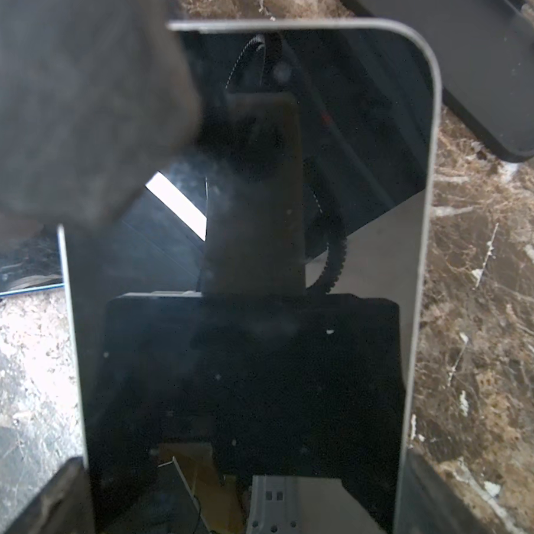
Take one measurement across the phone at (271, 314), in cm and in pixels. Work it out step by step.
Physical span ≈ 7.0 cm
Opposite edges: (68, 294), (415, 329)
Span in the image = √((415 - 68)² + (329 - 294)²) = 349 px
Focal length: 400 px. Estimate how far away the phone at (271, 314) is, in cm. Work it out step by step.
Distance = focal length · physical span / span in the image = 400 · 7.0 / 349 = 8.0 cm
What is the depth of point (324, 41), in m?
0.069
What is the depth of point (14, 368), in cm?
19.3
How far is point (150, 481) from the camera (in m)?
0.086
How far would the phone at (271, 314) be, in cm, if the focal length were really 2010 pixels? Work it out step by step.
Distance = focal length · physical span / span in the image = 2010 · 7.0 / 349 = 40.3 cm
